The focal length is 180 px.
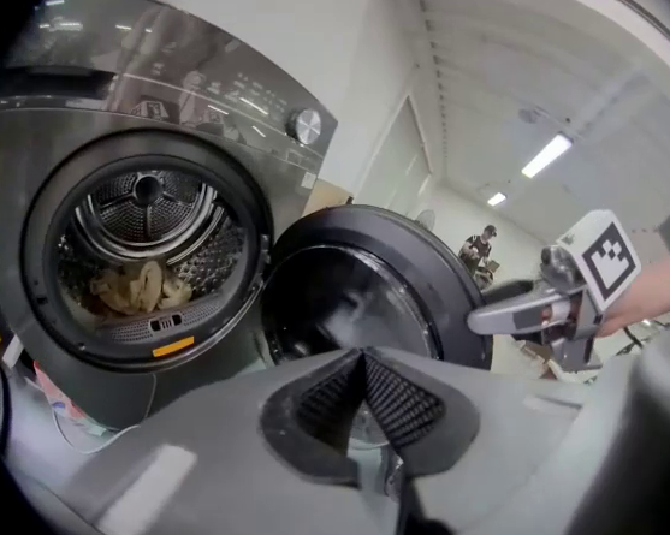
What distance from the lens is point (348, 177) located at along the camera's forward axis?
1.627 meters

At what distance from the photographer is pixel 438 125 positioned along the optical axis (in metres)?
2.185

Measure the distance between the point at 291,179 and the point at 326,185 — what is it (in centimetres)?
120.5

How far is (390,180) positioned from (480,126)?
63.88 inches

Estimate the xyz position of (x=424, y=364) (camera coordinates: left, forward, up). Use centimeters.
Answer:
(-4.3, 7.7, -4.9)

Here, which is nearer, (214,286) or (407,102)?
(214,286)

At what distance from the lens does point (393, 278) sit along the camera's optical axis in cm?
20.8

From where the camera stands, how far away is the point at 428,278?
0.610 feet

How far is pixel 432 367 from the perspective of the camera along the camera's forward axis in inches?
2.87

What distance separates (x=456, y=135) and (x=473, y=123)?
1.530ft

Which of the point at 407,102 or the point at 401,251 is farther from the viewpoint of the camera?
the point at 407,102

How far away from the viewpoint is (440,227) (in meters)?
4.038

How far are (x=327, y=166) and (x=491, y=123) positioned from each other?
95.51 inches

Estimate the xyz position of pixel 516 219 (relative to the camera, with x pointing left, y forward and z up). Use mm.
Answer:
(-4346, 3053, 1165)

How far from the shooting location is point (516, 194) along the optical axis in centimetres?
238.0

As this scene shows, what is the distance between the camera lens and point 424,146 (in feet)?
8.727

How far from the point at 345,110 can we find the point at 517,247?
4.804 metres

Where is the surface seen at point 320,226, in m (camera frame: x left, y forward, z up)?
(0.021, 0.260, 0.059)

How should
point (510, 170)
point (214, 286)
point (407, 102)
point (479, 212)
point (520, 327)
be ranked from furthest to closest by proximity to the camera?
point (479, 212), point (510, 170), point (407, 102), point (214, 286), point (520, 327)

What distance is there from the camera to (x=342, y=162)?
1.447 m

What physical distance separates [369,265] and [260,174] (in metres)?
0.244

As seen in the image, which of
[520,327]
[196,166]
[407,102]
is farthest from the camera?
[407,102]

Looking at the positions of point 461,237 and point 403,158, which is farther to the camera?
point 461,237
